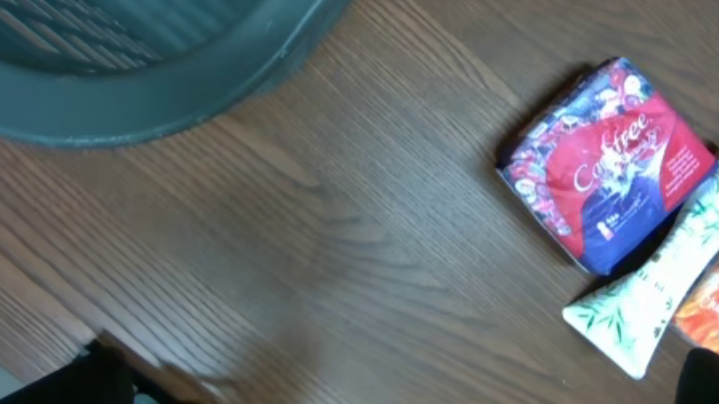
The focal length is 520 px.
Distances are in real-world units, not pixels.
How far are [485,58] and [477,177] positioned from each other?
9.8 centimetres

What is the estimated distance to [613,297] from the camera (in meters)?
0.40

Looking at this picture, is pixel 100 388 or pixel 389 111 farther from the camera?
pixel 389 111

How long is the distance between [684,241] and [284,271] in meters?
0.32

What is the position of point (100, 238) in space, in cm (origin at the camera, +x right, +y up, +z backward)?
(-20.0, -2.8, -41.7)

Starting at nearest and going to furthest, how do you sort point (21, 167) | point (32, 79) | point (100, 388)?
point (100, 388) < point (32, 79) < point (21, 167)

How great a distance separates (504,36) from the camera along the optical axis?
1.385 feet

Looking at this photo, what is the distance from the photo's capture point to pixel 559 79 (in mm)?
426

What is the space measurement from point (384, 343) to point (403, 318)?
2.6 cm

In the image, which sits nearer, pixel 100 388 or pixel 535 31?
pixel 100 388

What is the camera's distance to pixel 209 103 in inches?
5.36

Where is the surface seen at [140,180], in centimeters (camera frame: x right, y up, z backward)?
(-16.9, 1.7, -41.6)

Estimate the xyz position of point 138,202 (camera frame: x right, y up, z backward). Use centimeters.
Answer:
(-17.1, 0.0, -41.7)

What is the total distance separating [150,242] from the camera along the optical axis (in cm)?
41.9

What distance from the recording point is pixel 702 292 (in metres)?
0.40

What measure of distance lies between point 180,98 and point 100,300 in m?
0.34

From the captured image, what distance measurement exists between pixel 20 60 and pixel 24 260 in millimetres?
325

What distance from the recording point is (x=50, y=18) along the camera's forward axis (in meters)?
0.23

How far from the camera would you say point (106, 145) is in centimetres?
13.8

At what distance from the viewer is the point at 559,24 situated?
42.3 cm

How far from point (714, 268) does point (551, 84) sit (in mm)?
204

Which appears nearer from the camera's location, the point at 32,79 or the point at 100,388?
the point at 100,388

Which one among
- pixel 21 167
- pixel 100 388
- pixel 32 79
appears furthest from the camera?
pixel 21 167
